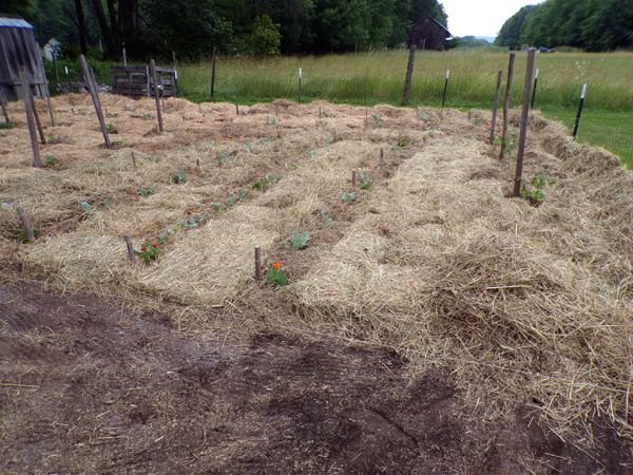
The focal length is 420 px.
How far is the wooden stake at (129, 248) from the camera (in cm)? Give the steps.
Opposite edges: (127, 235), (133, 261)
Actual size ≈ 23.0 cm
Size in the image = √((133 - 127)² + (261 - 235)²) = 27 px
Depth = focal length · actual size / size in the image = 420 · 23.0 / 27 = 357.8 cm
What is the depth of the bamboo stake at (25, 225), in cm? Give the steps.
Opposite edges: (18, 205), (33, 240)
Actual size ≈ 37.2 cm
Size in the image = √((33 - 18)² + (240 - 205)²) = 38 px
Depth = focal length · actual size / size in the image = 420 · 37.2 / 38 = 411.2 cm
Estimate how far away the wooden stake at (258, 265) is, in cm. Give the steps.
Opposite edges: (257, 246), (258, 280)
Actual size ≈ 27.8 cm
Size in the image = √((258 - 257)² + (280 - 246)²) = 34 px
Depth = focal length · actual size / size in the image = 420 · 27.8 / 34 = 343.4 cm
